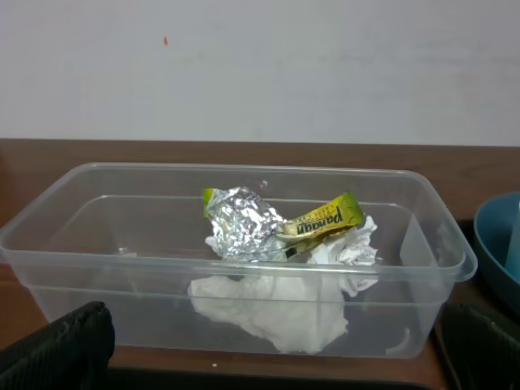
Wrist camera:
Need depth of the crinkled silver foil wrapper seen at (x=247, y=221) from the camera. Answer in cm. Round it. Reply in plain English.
32 cm from the camera.
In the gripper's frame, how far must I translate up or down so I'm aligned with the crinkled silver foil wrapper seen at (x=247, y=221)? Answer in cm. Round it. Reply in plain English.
Shift 9 cm down.
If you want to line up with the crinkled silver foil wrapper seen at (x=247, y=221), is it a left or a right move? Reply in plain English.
My answer: left.
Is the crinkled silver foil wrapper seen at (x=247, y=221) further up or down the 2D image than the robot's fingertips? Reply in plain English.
In the 2D image, the crinkled silver foil wrapper seen at (x=247, y=221) appears further up.
